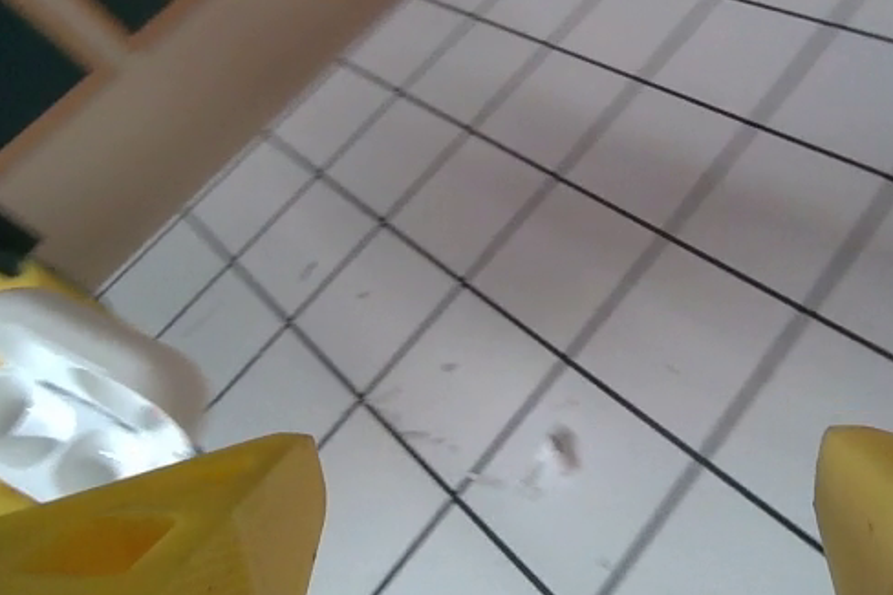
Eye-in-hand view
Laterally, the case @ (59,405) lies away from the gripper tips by 10.8 cm to the left.
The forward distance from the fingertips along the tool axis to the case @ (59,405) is 5.0 cm.
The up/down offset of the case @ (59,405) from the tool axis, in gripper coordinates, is 3.6 cm down.
